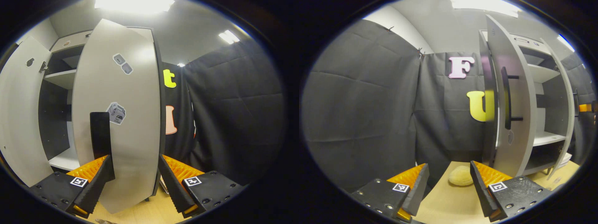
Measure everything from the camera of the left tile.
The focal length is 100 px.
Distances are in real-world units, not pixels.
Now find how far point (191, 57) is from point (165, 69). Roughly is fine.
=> They're about 51cm apart.
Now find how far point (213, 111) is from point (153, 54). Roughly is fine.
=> They're about 80cm apart.
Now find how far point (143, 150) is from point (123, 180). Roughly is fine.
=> They're about 17cm apart.
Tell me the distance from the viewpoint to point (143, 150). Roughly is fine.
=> 33cm.
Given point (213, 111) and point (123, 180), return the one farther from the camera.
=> Point (213, 111), by depth.
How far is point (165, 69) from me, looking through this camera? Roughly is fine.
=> Maybe 115cm.
